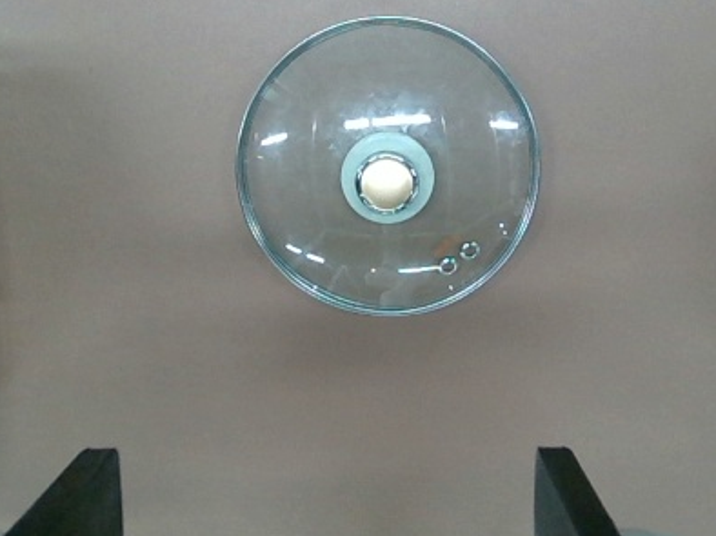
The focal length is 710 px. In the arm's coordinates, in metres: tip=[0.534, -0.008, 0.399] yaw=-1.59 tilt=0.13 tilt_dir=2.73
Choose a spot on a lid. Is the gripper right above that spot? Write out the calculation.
Lid: pixel (387, 162)
Going straight down, the gripper lands at: (384, 182)
Offset right in the image ≈ 0.003 m
Offset up in the image ≈ 0.014 m
Image right, in the arm's axes = (cos(yaw), sin(yaw)) = (cos(-1.59), sin(-1.59)) = (-0.019, -1.000)
Image up, in the arm's axes = (-sin(yaw), cos(yaw)) = (1.000, -0.019)
Move = offset right × image right + offset up × image up = 0.003 × (-0.019, -1.000) + 0.014 × (1.000, -0.019) = (0.014, -0.003) m
Goal = tip + move = (0.534, -0.008) + (0.014, -0.003) = (0.548, -0.011) m
Distance to move = √(0.014² + (-0.003)²) = 0.014 m
Lined up (within 0.02 m)? 0.014 < 0.02, so yes
